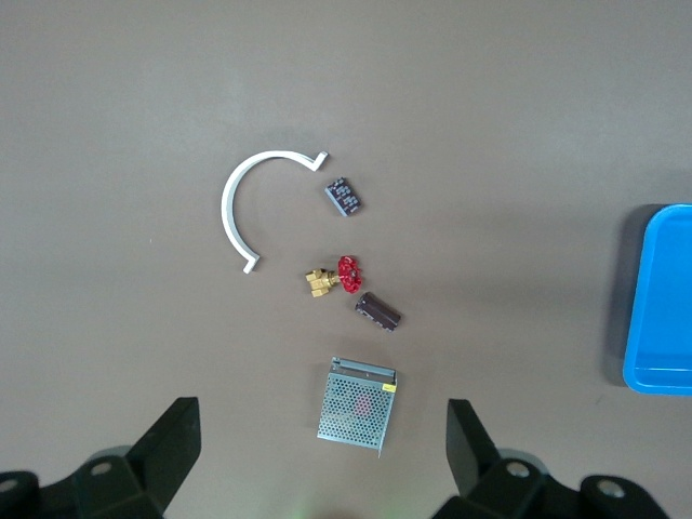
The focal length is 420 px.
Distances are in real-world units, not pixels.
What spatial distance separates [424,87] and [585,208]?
0.887 ft

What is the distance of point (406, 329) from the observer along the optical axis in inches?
24.30

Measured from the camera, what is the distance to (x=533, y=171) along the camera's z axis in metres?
0.556

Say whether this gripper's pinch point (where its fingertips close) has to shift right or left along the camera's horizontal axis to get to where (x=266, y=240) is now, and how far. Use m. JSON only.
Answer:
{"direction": "left", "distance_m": 0.109}

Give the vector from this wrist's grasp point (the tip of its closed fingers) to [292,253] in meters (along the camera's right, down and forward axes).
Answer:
(-0.072, -0.077, 0.440)

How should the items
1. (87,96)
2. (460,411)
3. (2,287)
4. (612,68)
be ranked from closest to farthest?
(460,411)
(612,68)
(87,96)
(2,287)

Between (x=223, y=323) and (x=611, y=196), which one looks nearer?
(x=611, y=196)

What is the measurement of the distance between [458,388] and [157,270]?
0.487 metres

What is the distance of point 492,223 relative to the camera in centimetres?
57.5

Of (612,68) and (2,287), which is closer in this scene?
(612,68)

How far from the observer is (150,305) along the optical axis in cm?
63.8

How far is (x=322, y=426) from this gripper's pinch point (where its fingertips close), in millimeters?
496

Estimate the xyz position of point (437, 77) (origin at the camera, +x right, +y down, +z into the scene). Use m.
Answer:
(0.114, -0.241, 0.539)

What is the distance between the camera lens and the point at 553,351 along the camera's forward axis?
1.998 feet

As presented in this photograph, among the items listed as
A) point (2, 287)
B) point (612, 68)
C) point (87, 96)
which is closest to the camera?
point (612, 68)

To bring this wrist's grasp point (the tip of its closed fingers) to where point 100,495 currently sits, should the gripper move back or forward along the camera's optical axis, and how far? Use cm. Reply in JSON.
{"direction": "back", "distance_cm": 7.1}

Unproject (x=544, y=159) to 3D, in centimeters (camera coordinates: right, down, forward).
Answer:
(25.8, -13.9, 55.2)

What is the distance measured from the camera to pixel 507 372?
0.620 m

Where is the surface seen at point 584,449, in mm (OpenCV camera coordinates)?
(361, 285, 638)

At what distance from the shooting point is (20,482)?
98 millimetres

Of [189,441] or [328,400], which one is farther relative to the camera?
[328,400]

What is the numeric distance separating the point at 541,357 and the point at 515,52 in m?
0.420

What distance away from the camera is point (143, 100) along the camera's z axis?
57.1 centimetres

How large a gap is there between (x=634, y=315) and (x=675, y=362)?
121mm

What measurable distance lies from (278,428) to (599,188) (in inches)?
23.16

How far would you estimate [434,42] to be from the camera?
1.740 ft

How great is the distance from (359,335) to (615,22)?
0.523 metres
